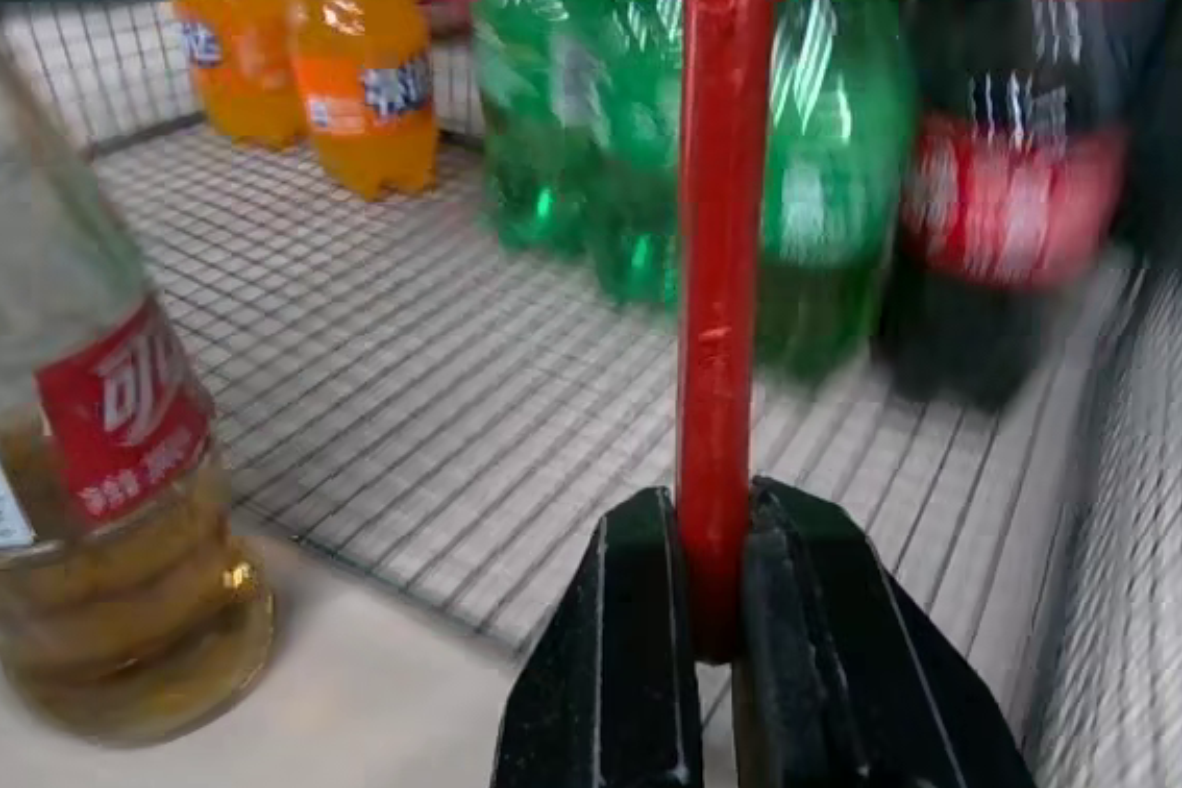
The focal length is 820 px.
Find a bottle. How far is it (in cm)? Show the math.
Position in the image: (355, 19)
Endpoints: (295, 71), (428, 57)
Apparent span = sqrt((428 - 295)^2 + (71 - 57)^2) = 134 px
Real span: about 5.9 cm
Depth = focal length * real span / apparent span = 820 * 5.9 / 134 = 36.1 cm
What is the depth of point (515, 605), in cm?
22.6
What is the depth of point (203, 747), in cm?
19.7
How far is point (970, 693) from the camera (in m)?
0.06
